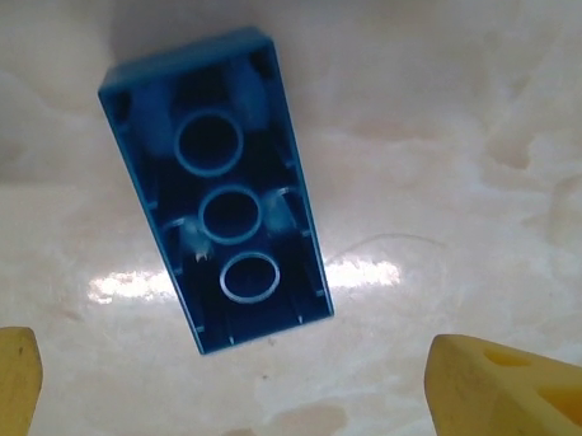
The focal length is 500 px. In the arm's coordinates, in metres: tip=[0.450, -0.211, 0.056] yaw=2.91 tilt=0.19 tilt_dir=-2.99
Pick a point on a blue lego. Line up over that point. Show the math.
Blue lego: at (219, 209)
Spot straight below the gripper: (219, 294)
Gap right in the picture ≈ 0.001 m
Gap up in the picture ≈ 0.020 m
Picture right, in the arm's axes = (cos(yaw), sin(yaw)) = (cos(2.91), sin(2.91)) = (-0.973, 0.230)
Picture up, in the arm's axes = (-sin(yaw), cos(yaw)) = (-0.230, -0.973)
Move = gap right · picture right + gap up · picture up = 0.001 · (-0.973, 0.230) + 0.020 · (-0.230, -0.973) = (-0.006, -0.019) m
New position = tip + move = (0.450, -0.211) + (-0.006, -0.019) = (0.444, -0.230) m
Distance to move = √((-0.006)² + (-0.019)²) = 0.01992 m
Lined up to begin with (within 0.02 m)? 0.01992 < 0.02, so yes
